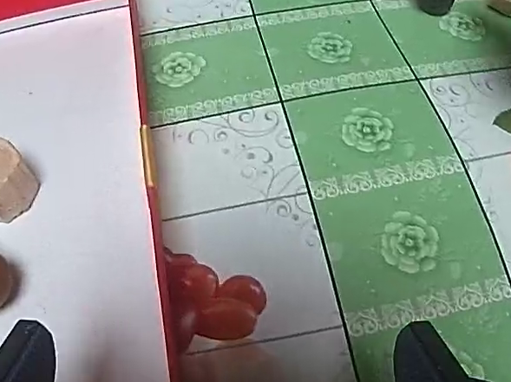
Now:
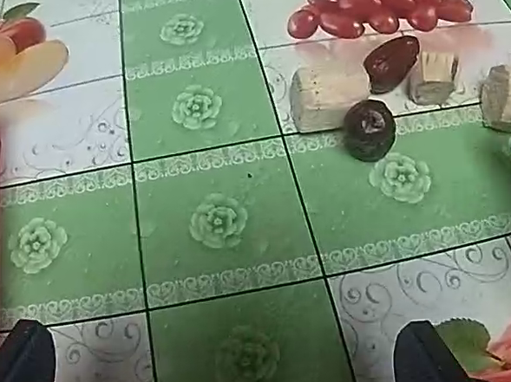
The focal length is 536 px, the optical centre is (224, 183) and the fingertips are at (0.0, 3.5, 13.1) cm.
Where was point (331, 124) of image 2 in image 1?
out of view
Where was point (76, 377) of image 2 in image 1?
[224, 149]
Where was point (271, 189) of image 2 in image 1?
[367, 29]
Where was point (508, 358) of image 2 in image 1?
out of view
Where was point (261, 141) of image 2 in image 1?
[354, 2]
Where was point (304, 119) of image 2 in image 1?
out of view
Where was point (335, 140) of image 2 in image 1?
[410, 2]
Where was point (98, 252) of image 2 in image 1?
[233, 69]
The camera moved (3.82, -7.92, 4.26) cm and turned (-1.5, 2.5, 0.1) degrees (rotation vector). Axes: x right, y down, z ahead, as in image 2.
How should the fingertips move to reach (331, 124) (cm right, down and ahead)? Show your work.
In image 1: out of view, so can't triangulate
Depth ≈ 19.2 cm
Right of the camera = (x − centre x) × depth / focal length = (331 − 224) × 19.2 / 536 = 3.8 cm
Down from the camera = (y − centre y) × depth / focal length = (124 − 183) × 19.2 / 536 = -2.1 cm
From the fingertips = (right, down, depth) − fingertips = (3.8, -2.1, 19.2) − (0.0, 3.5, 13.1) = (3.8, -5.6, 6.1) cm
Would closing now pinch that exact spot? no
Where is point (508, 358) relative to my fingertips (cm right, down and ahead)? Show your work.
In image 1: out of view, so can't triangulate
Depth ≈ 14.5 cm
Right of the camera ≈ 8.9 cm
Down from the camera ≈ 5.5 cm
From the fingertips = (right, down, depth) − fingertips = (8.9, 5.5, 14.5) − (0.0, 3.5, 13.1) = (8.9, 2.0, 1.4) cm
Would closing now pinch that exact spot? no
